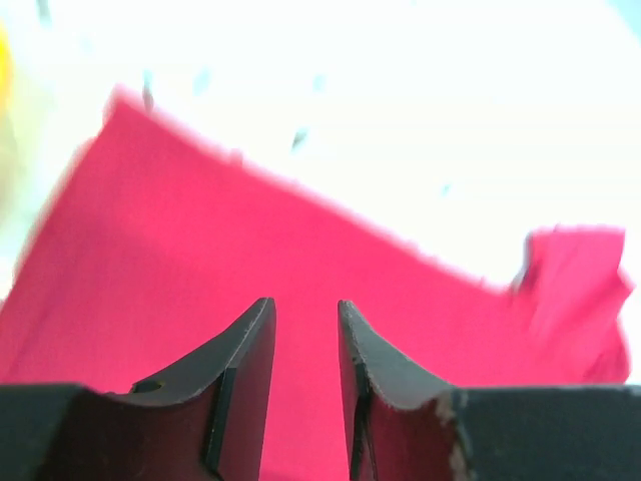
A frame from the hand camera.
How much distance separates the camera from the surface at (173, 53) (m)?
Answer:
0.251 m
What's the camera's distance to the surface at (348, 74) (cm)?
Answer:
29.9 cm
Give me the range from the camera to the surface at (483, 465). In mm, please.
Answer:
30 mm
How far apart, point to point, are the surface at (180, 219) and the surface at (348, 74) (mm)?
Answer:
166 mm
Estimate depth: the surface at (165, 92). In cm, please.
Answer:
25.2 cm
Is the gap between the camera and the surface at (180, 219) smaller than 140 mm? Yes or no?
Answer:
no
